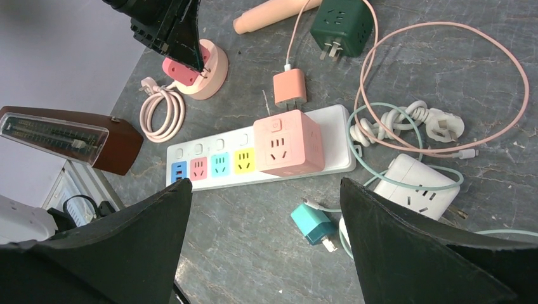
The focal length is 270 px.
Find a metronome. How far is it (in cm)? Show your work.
Location: (96, 139)
Edges: (63, 157), (75, 111)
Span in pixels = sqrt((75 - 63)^2 + (157 - 111)^2) = 48 px
Actual span: about 8.4 cm
Distance from the camera = focal length * actual span / span in pixels = 270 * 8.4 / 48 = 47.2 cm
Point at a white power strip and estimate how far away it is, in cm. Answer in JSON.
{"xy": [212, 159], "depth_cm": 41.0}
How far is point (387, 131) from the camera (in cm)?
28.7
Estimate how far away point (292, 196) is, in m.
0.369
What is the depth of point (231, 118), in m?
0.445
